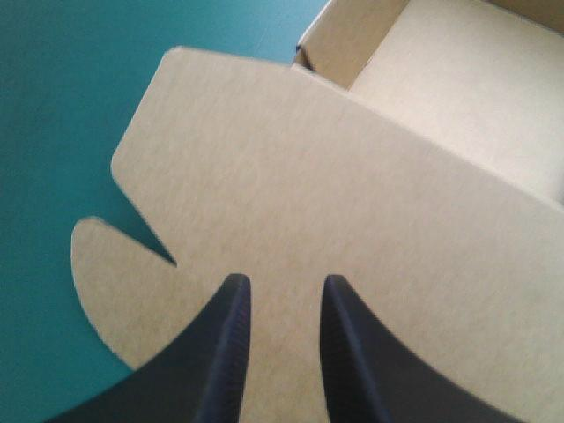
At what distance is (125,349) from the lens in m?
0.349

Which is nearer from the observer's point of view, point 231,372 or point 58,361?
point 231,372

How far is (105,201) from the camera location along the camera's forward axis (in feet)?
1.296

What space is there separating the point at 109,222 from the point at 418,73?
0.304 meters

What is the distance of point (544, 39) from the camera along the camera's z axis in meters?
0.384

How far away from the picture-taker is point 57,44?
0.448 meters

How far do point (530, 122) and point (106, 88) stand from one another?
0.386 m

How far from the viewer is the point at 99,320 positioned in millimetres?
358

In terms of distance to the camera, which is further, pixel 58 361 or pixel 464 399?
pixel 58 361

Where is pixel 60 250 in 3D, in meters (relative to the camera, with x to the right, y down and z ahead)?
(-0.196, 0.053, 0.390)

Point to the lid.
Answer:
(308, 176)

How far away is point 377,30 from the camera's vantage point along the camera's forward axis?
1.245 ft

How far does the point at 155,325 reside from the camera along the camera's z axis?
0.346 metres

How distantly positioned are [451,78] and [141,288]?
12.54 inches

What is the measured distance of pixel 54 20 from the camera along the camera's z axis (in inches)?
17.97

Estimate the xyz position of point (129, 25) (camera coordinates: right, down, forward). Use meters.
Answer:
(-0.153, -0.168, 0.444)

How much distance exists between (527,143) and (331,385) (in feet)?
1.097

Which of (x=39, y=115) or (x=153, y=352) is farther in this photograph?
(x=39, y=115)
